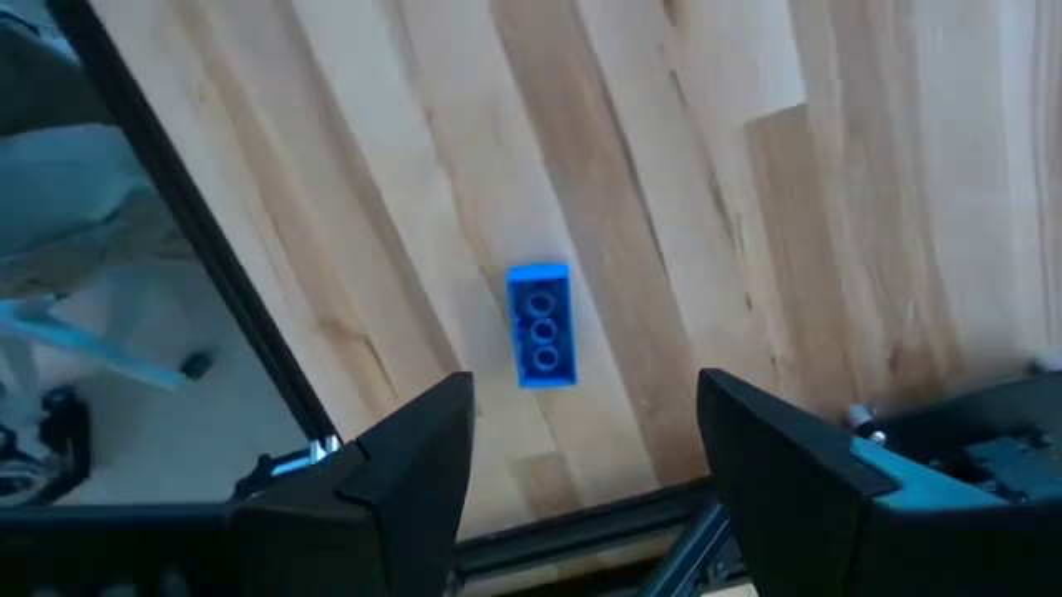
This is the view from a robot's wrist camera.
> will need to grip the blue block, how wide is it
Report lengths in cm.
Measured across, the blue block comes to 3.2 centimeters.
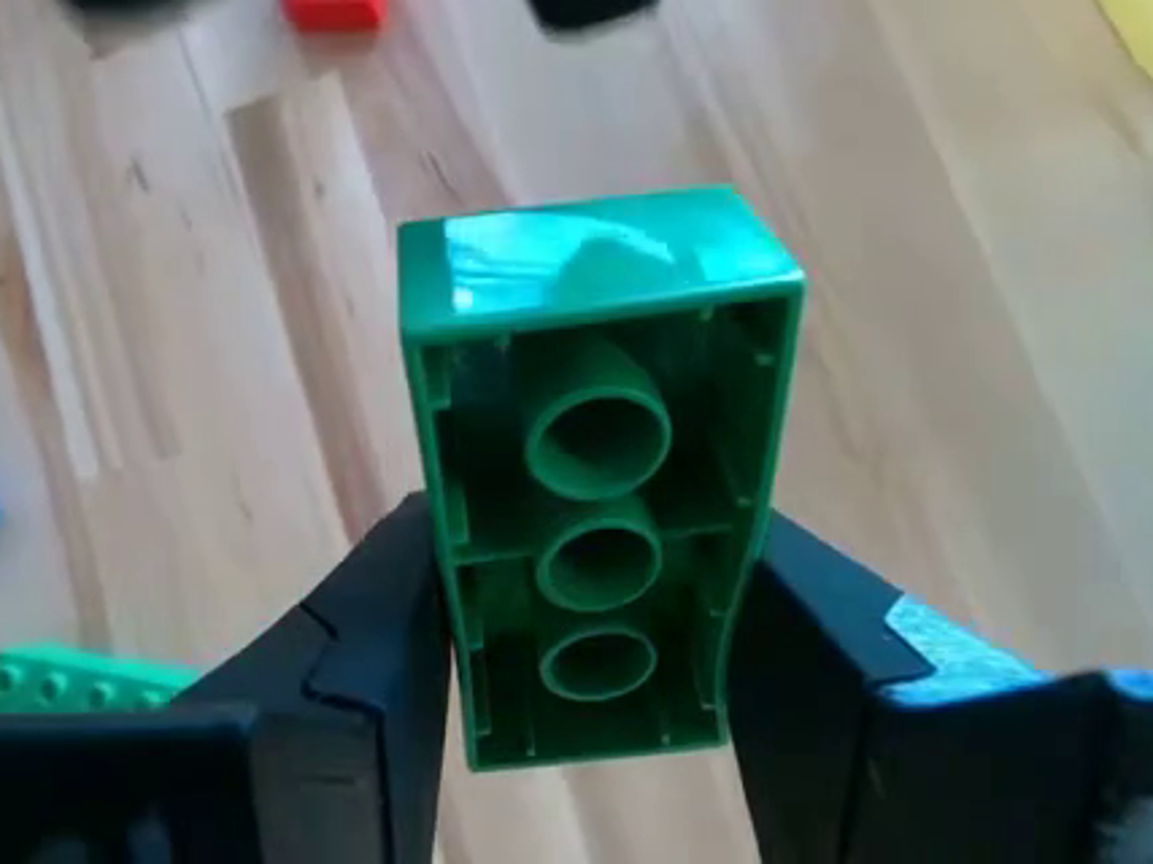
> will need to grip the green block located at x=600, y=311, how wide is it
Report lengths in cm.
Measured across, the green block located at x=600, y=311 comes to 3.1 centimeters.
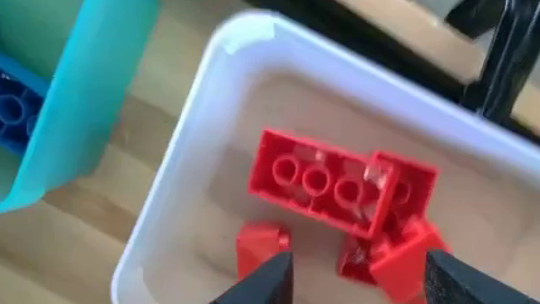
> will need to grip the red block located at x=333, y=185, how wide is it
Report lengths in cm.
Measured across, the red block located at x=333, y=185 comes to 3.2 centimeters.
